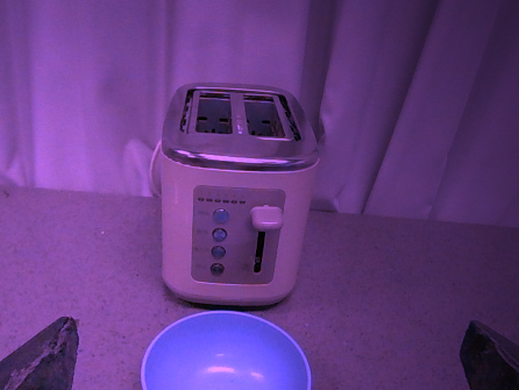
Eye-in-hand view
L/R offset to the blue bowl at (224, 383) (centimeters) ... 0.7 left
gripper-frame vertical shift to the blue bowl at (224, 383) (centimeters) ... 25.3 down
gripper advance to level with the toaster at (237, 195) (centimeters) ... 31.3
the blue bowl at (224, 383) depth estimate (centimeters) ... 42.6
